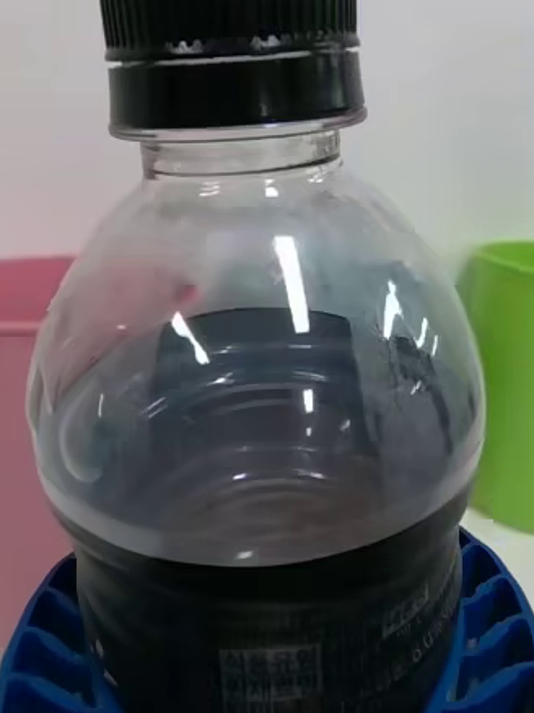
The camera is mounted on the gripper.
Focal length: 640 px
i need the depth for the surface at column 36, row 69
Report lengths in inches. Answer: about 16.3 in
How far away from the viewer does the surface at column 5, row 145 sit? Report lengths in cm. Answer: about 42.4 cm
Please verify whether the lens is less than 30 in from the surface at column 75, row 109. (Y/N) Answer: Y
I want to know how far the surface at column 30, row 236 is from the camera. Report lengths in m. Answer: about 0.452 m
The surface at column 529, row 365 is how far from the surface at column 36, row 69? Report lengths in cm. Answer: about 41.6 cm
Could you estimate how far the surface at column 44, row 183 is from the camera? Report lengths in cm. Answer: about 44.0 cm
